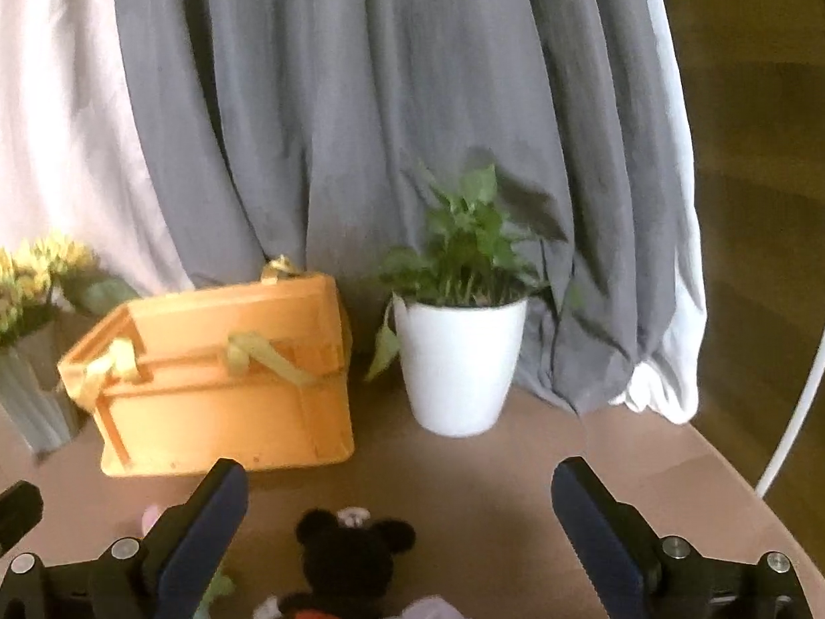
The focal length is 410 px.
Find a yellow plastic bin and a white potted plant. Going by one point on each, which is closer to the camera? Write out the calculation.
Yellow plastic bin: at (190, 380), depth ≈ 33.0 cm
White potted plant: at (461, 296), depth ≈ 38.5 cm
Comparison: 33.0 < 38.5
Closer to the camera: yellow plastic bin
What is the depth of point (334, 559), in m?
0.25
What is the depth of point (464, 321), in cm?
36.1
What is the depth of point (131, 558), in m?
0.06
